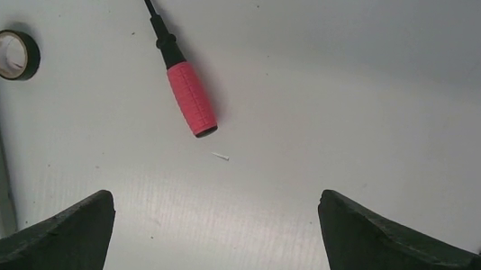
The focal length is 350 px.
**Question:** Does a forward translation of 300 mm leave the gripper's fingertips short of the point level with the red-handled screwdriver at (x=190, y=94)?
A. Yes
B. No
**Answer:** B

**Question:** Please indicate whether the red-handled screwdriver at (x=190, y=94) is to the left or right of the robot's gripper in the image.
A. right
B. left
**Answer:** B

